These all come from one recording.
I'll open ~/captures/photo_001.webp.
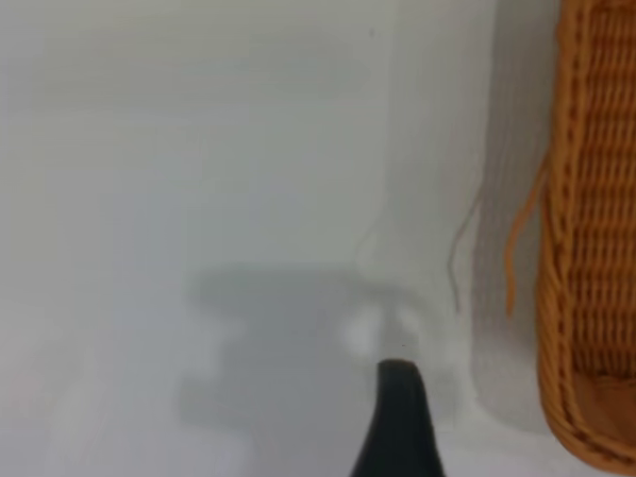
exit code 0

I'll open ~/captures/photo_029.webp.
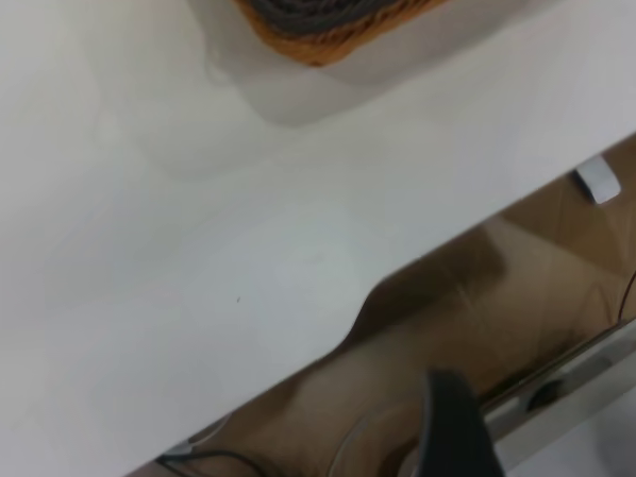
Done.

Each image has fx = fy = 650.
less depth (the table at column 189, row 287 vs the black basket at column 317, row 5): black basket
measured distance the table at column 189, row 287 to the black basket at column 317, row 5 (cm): 21
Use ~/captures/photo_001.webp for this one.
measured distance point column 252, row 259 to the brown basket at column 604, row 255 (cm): 21
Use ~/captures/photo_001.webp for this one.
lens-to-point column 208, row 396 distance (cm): 39
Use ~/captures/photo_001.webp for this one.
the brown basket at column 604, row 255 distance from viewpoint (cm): 38
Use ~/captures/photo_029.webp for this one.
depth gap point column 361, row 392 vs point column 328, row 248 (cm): 77
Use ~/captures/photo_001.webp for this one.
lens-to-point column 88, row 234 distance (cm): 40
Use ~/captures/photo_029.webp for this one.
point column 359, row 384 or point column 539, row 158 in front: point column 539, row 158
